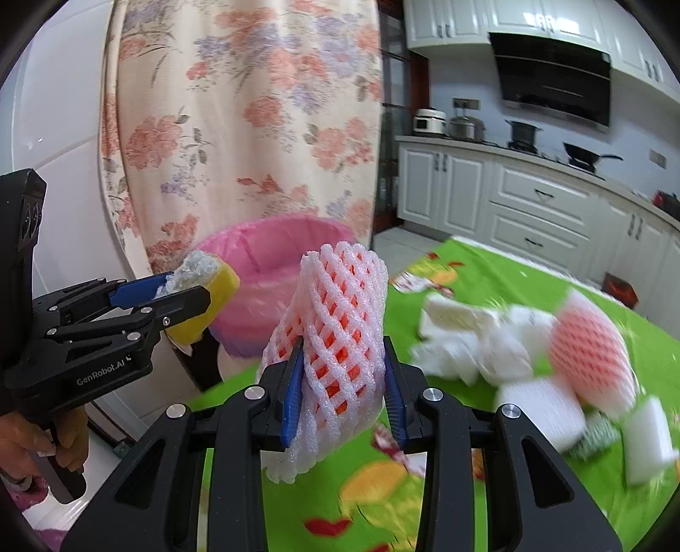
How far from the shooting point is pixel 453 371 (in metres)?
0.216

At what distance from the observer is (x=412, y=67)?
1693 mm

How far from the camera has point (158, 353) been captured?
450mm

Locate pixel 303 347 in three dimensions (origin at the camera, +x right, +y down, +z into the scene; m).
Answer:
(-0.017, 0.029, 0.111)

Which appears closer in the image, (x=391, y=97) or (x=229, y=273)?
(x=229, y=273)

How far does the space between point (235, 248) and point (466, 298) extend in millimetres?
386

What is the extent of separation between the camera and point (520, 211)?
1.321 metres

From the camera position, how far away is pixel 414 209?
1974 mm

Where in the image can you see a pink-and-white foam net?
(336,340)

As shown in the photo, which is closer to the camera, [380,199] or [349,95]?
[349,95]

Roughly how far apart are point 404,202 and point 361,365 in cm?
209.0

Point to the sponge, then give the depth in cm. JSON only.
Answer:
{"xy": [224, 284], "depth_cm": 16.2}

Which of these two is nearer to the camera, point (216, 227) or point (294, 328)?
point (294, 328)

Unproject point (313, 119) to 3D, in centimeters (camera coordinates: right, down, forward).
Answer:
(-6.4, -36.6, 51.5)

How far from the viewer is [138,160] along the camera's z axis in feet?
1.004

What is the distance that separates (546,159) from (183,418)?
1735mm

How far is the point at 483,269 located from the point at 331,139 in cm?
45.2

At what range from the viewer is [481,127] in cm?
156.4

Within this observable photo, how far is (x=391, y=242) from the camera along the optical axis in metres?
1.970
